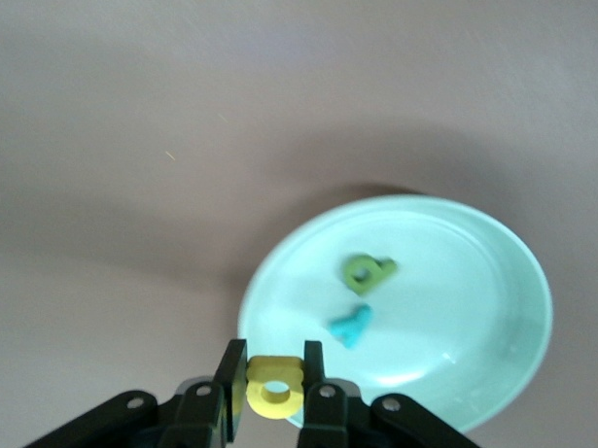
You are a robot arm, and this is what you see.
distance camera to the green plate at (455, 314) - 0.258 meters.
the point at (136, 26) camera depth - 0.201 meters.
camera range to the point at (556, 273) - 0.251 meters.
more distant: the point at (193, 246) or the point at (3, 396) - The point at (3, 396).
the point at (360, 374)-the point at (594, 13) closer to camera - The point at (594, 13).
